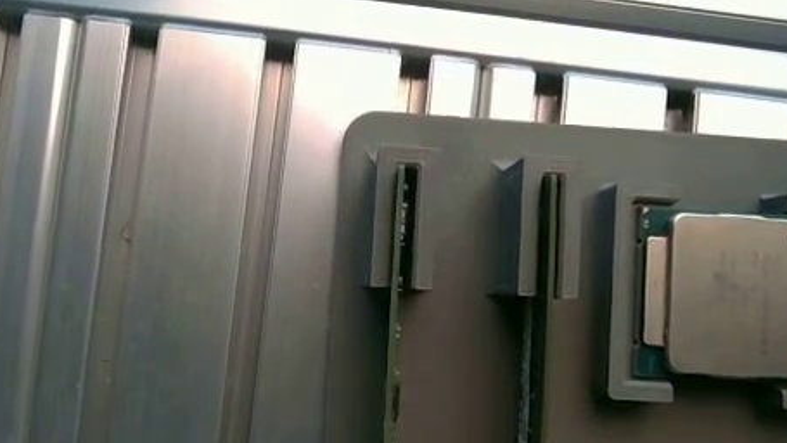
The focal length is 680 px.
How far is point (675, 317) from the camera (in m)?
0.177
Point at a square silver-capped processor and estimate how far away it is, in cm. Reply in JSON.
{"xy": [737, 288], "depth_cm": 17.8}
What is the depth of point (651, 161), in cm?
19.4
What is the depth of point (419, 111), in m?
0.205
